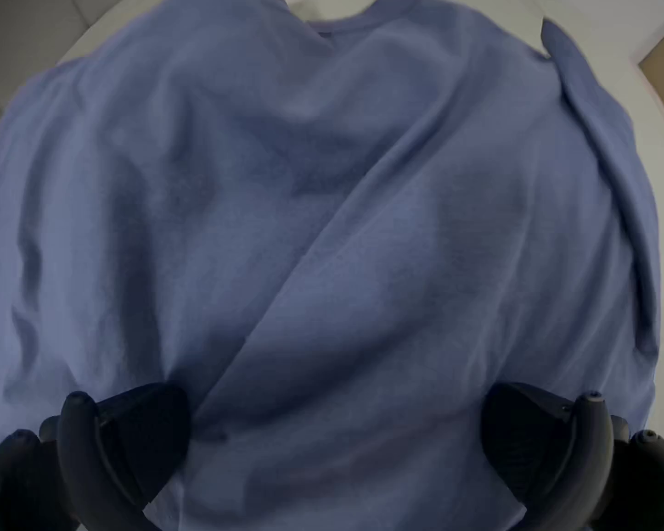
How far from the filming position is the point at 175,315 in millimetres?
86

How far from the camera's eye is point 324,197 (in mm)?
93

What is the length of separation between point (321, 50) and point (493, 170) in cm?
9.9

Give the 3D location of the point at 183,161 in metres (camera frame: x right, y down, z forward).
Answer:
(-0.062, -0.043, 0.092)

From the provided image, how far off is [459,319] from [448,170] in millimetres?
58

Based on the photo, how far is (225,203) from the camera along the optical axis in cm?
9.1

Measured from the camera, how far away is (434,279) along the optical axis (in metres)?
0.091

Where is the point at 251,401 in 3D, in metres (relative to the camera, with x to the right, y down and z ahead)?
(-0.029, 0.049, 0.083)

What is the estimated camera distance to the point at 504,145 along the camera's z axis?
95mm

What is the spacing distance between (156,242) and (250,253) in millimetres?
43

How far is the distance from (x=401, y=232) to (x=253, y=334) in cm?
6.3

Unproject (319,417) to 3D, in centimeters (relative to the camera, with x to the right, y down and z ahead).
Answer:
(-0.5, 5.4, 8.3)

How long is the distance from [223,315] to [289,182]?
2.11 inches

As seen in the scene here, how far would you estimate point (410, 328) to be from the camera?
0.088 metres

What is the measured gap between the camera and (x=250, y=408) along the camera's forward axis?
0.272ft

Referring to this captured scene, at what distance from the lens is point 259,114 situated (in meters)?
0.093

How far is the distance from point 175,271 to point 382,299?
0.254 ft

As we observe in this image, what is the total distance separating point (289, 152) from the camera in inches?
3.69
